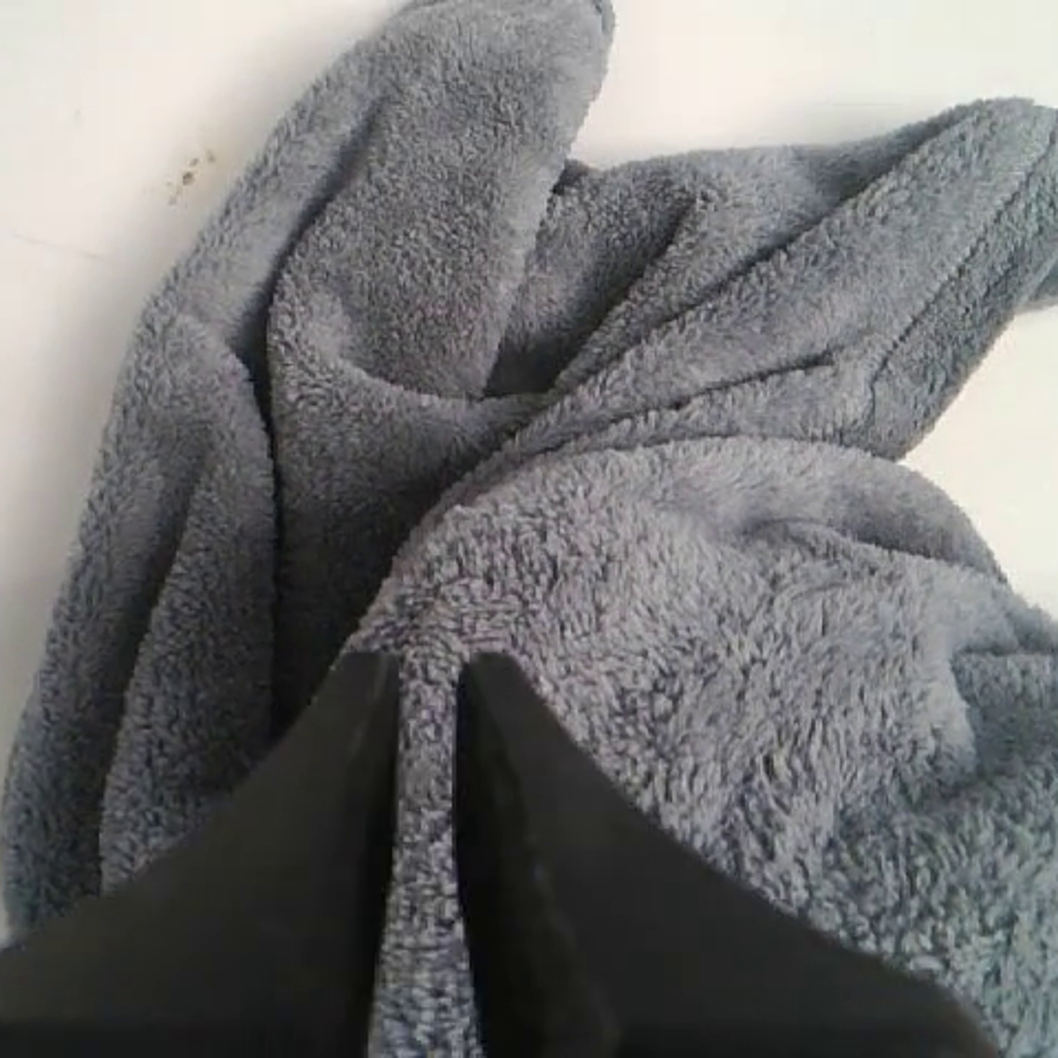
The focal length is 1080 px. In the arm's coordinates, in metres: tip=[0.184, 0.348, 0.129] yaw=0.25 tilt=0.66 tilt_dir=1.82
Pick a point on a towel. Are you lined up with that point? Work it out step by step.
Towel: at (468, 391)
Where the gripper would land, going straight down: (409, 810)
Offset right in the image ≈ 0.015 m
Offset up in the image ≈ 0.102 m
Image right, in the arm's axes = (cos(yaw), sin(yaw)) = (cos(0.25), sin(0.25)) = (0.969, 0.247)
Image up, in the arm's axes = (-sin(yaw), cos(yaw)) = (-0.247, 0.969)
Move = offset right × image right + offset up × image up = 0.015 × (0.969, 0.247) + 0.102 × (-0.247, 0.969) = (-0.011, 0.103) m
Target = tip + move = (0.184, 0.348) + (-0.011, 0.103) = (0.173, 0.451) m
Length of the move = √((-0.011)² + 0.103²) = 0.104 m
Lined up (within 0.02 m)? 0.104 ≥ 0.02, so no
